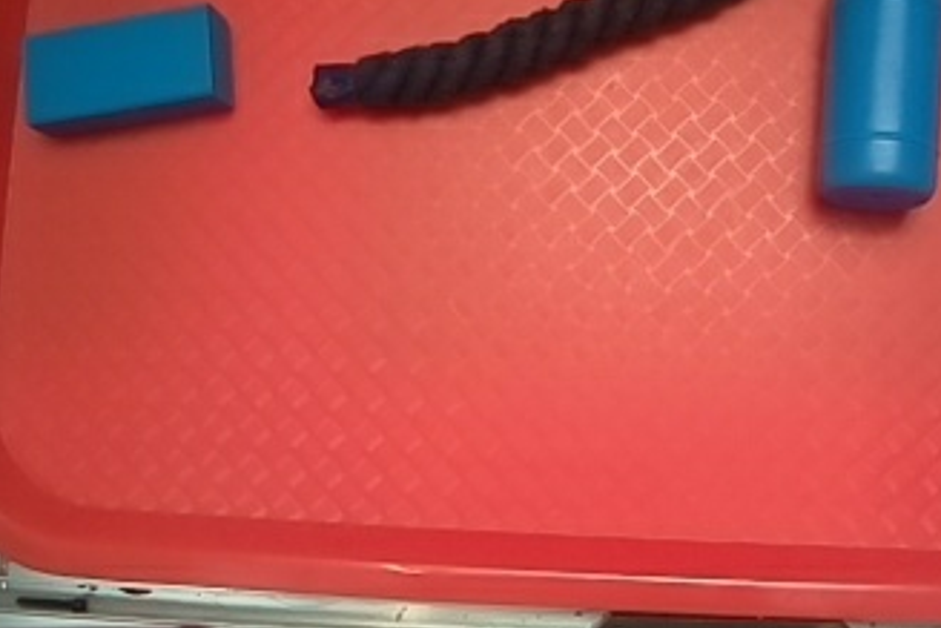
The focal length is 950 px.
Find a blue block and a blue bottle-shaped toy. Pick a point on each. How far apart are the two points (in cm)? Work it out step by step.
Blue block: pixel (133, 67), depth ≈ 27.9 cm
Blue bottle-shaped toy: pixel (879, 27), depth ≈ 26.5 cm
Offset in the image plane ≈ 21.9 cm
Depth offset = 27.9 − 26.5 = 1.4 cm
Total distance = √(offset in the image plane² + depth offset²) = √(21.9² + 1.4²) = 21.9 cm
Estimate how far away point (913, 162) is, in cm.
26.3
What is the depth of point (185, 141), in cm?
29.2
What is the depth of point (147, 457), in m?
0.28
